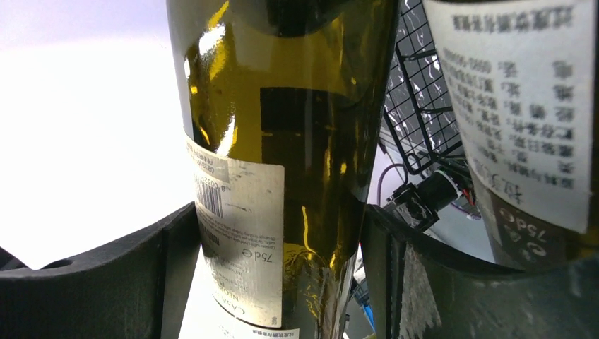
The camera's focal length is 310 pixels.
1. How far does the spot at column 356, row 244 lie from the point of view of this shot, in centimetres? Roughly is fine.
12 cm
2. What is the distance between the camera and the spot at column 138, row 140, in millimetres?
710 mm
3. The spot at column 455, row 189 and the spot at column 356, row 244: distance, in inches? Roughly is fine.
19 in
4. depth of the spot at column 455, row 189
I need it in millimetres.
542 mm
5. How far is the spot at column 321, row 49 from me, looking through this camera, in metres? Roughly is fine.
0.08 m
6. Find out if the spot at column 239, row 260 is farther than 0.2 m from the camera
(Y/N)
N
